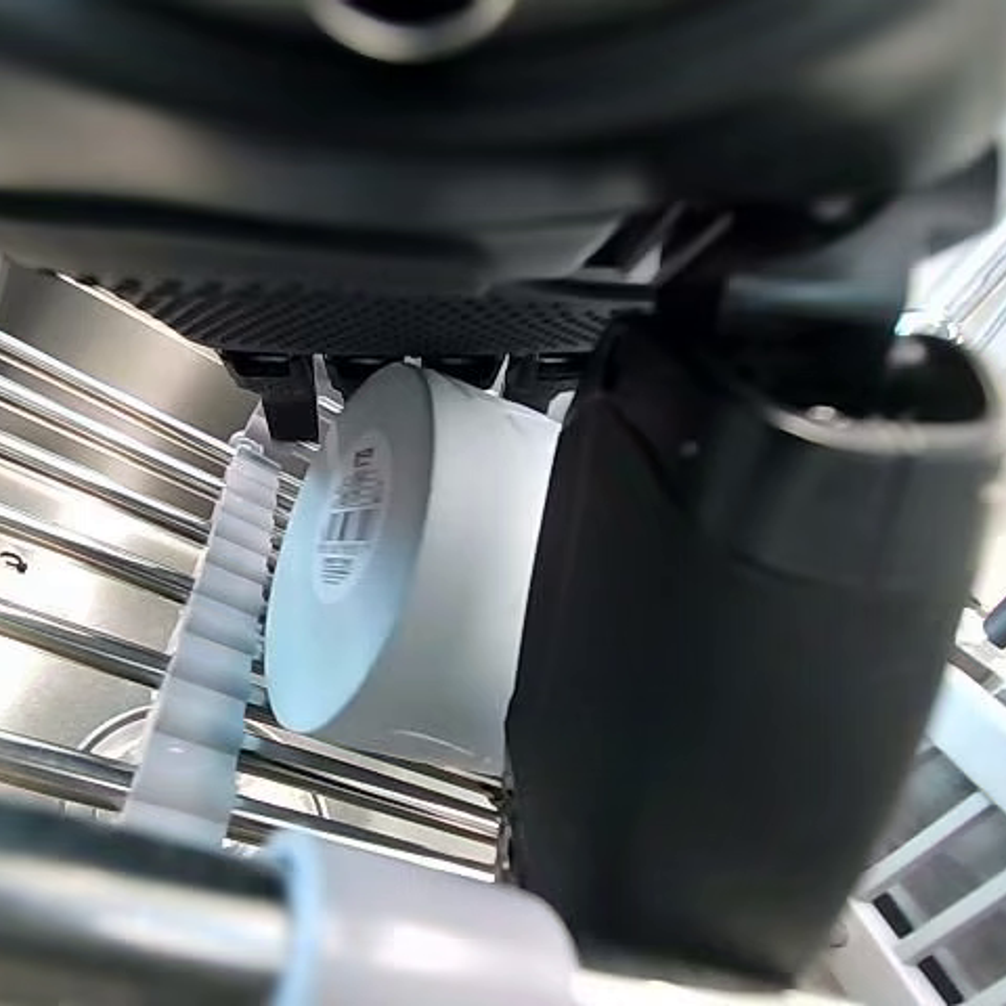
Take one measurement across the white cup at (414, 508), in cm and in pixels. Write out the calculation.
Actual span ≈ 5.9 cm
Edge pixels: (374, 752), (437, 373)
Span in the image = √((437 − 374)² + (752 − 373)²) = 384 px
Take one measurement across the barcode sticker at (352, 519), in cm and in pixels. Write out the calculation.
Actual span ≈ 2.9 cm
Edge pixels: (326, 599), (381, 436)
Span in the image = √((381 − 326)² + (599 − 436)²) = 172 px
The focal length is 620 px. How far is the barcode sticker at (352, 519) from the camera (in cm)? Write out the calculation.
Depth = focal length × actual span / span in the image = 620 × 2.9 / 172 = 10.5 cm
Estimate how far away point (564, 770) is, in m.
0.060
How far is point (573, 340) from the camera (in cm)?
8.3
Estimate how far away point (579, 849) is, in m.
0.061
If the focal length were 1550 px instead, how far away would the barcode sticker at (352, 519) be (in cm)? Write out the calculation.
Depth = focal length × actual span / span in the image = 1550 × 2.9 / 172 = 26.1 cm
